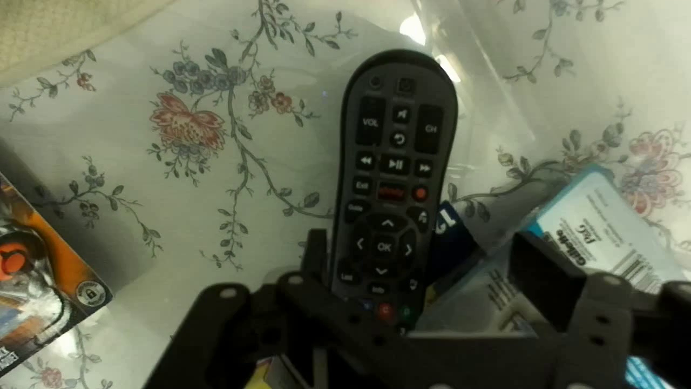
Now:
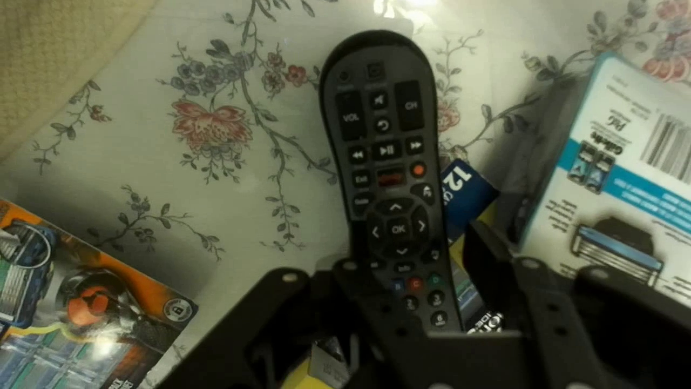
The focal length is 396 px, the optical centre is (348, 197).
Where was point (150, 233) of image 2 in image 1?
[95, 209]
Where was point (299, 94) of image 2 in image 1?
[279, 121]
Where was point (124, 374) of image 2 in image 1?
[13, 344]
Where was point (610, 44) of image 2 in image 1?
[580, 163]
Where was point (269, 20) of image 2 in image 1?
[271, 47]
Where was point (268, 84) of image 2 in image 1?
[253, 102]
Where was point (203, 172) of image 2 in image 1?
[166, 166]
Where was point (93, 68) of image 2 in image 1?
[95, 39]
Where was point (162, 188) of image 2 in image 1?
[121, 169]
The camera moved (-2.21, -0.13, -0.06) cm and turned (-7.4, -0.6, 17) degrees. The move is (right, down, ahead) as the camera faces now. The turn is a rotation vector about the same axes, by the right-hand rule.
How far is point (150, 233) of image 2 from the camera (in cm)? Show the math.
In image 1: (95, 209)
Lens distortion: small
Without the rotation = (95, 209) rotated by (7.4, 0.6, -17) degrees = (109, 231)
Shift in x = 109 − 150 = -41 px
Pixels from centre = 109 − 348 = -239 px
Depth = (focal length × move right − pixels from centre × move ahead) / shift = (396 × (-2.21) − (-239) × (-0.06)) / (-41) = (-875.16 − 14.34) / (-41) = -889.5 / (-41) = 21.7 cm
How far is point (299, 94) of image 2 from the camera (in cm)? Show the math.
In image 1: (279, 121)
Lens distortion: small
Without the rotation = (279, 121) rotated by (7.4, 0.6, -17) degrees = (254, 91)
Shift in x = 254 − 299 = -45 px
Pixels from centre = 254 − 348 = -94 px
Depth = (focal length × move right − pixels from centre × move ahead) / shift = (396 × (-2.21) − (-94) × (-0.06)) / (-45) = (-875.16 − 5.64) / (-45) = -880.8 / (-45) = 19.6 cm
